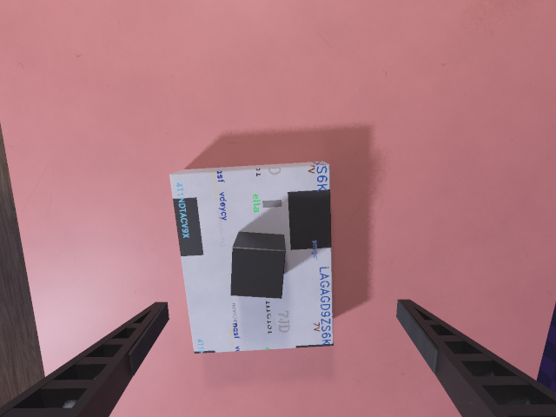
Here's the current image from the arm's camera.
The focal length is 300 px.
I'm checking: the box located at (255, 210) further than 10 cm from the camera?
yes
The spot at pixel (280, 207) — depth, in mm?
Roughly 246 mm from the viewpoint.
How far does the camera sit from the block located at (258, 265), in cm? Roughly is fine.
Looks like 22 cm.
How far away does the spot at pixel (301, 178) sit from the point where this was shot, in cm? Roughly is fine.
24 cm or so.
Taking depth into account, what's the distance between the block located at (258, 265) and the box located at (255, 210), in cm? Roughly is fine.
I'd say 5 cm.
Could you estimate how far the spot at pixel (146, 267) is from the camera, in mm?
It's roughly 297 mm from the lens.
